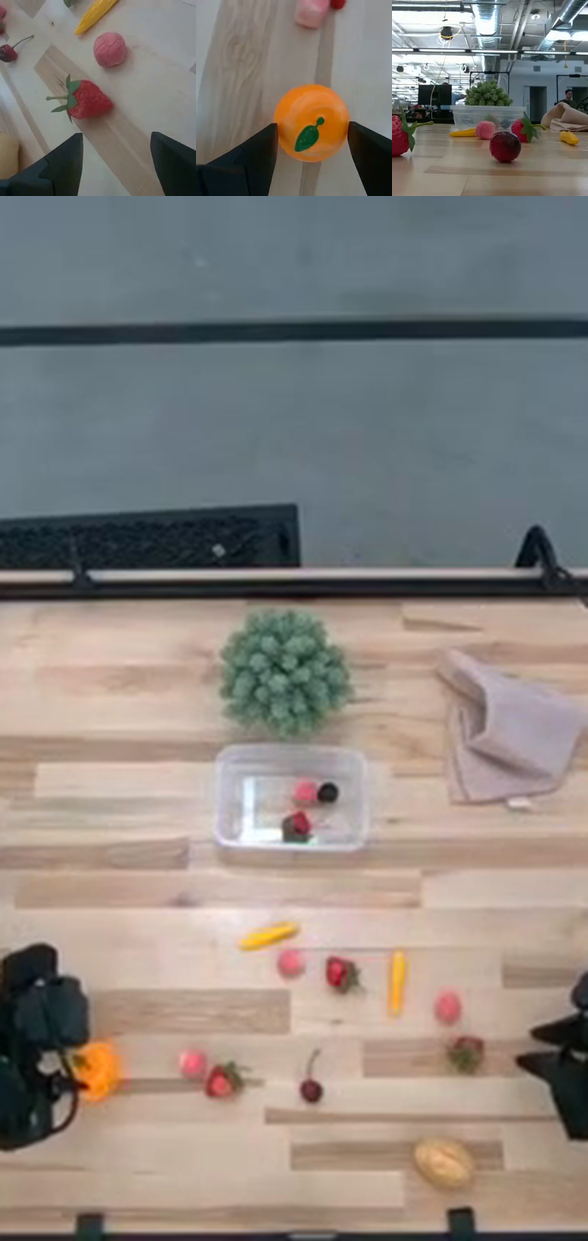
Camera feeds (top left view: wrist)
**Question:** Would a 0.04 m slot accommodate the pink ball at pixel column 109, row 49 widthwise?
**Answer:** Yes.

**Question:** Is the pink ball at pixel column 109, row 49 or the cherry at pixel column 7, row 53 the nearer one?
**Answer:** The pink ball.

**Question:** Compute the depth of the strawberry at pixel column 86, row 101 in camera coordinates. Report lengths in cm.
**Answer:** 14.2 cm.

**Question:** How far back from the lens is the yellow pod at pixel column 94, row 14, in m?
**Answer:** 0.190 m.

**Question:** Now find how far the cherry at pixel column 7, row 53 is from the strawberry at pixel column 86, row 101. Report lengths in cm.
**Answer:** 16.9 cm.

